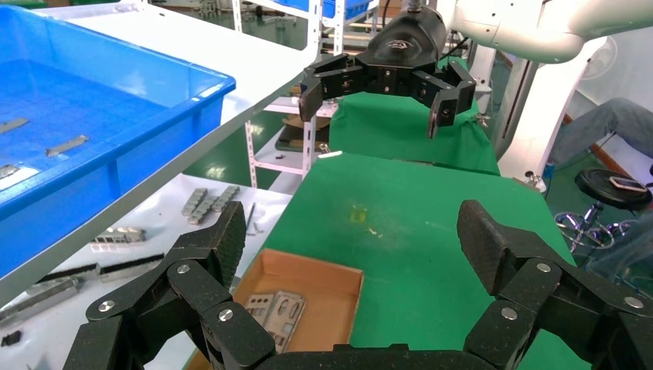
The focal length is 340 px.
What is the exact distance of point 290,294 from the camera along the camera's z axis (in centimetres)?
55.9

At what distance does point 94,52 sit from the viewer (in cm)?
46.2

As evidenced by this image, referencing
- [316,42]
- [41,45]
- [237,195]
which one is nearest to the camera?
[41,45]

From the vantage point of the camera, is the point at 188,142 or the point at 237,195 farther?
the point at 237,195

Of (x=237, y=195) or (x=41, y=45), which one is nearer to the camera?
(x=41, y=45)

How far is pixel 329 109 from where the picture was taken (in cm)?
164.8

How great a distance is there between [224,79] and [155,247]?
0.54 m

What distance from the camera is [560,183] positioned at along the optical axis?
2.53 metres

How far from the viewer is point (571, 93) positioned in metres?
1.64

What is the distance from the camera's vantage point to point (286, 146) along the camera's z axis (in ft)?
6.47

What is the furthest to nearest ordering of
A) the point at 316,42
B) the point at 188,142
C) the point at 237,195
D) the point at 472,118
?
the point at 472,118 → the point at 237,195 → the point at 316,42 → the point at 188,142

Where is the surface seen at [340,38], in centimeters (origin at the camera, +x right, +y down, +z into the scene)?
(5.9, -65.4, 144.8)

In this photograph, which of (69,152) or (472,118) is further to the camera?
(472,118)

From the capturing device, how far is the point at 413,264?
2.108 feet

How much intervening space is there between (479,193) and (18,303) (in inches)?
40.72

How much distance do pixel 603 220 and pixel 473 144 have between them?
1.46m

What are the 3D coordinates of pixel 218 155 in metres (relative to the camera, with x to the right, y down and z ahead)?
(-0.772, -0.240, 2.376)

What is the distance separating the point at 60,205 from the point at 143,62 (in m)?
0.28

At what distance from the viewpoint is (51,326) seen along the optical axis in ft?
2.04

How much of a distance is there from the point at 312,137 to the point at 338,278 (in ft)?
1.50

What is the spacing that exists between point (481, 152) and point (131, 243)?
4.118 ft

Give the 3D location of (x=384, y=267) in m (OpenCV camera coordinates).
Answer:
(0.109, 0.147, 0.634)

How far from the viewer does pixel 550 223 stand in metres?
0.76
